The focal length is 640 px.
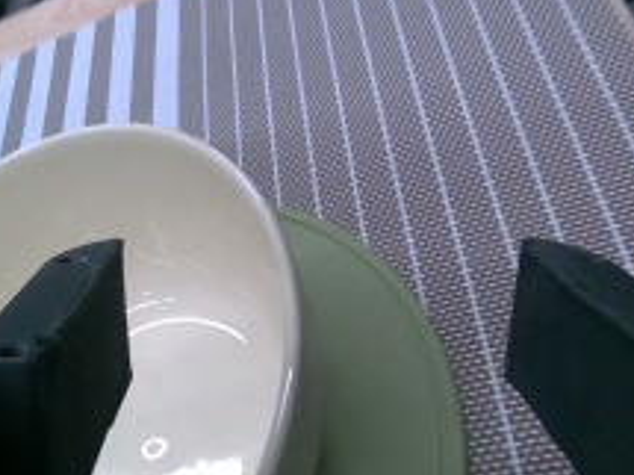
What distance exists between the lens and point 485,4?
22.3 centimetres

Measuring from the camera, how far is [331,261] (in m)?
0.188

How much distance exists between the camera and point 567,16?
0.210 metres

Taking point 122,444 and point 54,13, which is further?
point 54,13

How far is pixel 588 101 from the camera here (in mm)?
192

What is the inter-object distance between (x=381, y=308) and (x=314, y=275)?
0.077ft

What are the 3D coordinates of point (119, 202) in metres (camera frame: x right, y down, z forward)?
(-0.051, -0.009, 0.163)

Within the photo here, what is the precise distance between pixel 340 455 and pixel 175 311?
62mm

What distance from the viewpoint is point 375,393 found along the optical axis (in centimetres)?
16.5

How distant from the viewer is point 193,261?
170 millimetres

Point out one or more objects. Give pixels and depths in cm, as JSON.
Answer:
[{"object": "bowl", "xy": [181, 390], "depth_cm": 17.9}, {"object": "mat", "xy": [411, 84], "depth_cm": 21.7}, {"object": "saucer", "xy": [387, 423], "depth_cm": 16.1}]

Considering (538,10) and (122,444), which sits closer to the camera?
(122,444)

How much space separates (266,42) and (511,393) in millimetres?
160

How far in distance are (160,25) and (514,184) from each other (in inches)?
6.87

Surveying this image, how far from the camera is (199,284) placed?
0.176 meters

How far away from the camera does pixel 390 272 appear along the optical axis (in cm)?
18.0

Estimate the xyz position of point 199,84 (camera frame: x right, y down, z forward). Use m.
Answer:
(-0.047, -0.061, 0.252)

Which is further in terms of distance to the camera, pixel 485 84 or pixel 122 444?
pixel 485 84
